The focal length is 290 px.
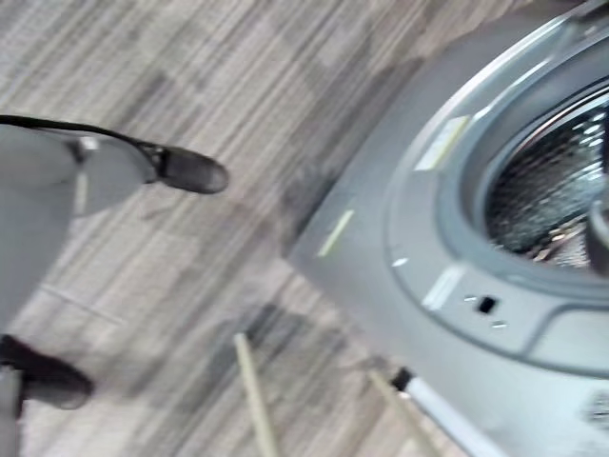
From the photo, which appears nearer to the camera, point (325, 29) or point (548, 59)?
point (548, 59)

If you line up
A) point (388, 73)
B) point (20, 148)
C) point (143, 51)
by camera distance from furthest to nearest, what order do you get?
point (388, 73), point (143, 51), point (20, 148)

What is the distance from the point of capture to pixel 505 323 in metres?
0.251

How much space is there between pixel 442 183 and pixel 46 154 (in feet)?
1.346

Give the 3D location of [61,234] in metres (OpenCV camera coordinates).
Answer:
(-0.118, -0.001, 0.134)

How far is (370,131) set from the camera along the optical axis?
0.696m

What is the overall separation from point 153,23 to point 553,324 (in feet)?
2.401

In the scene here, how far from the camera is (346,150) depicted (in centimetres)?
66.5

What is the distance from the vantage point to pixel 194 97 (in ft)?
1.800

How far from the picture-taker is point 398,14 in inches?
30.85

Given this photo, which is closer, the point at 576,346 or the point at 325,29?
the point at 576,346

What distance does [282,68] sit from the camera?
2.040 feet

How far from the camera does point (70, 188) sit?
201mm

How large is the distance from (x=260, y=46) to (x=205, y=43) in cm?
11.2

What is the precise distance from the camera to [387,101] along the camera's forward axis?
2.389 feet

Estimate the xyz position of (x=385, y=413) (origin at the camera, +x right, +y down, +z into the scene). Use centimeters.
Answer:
(18.0, 43.7, 70.8)

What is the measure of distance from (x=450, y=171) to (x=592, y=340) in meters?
0.258
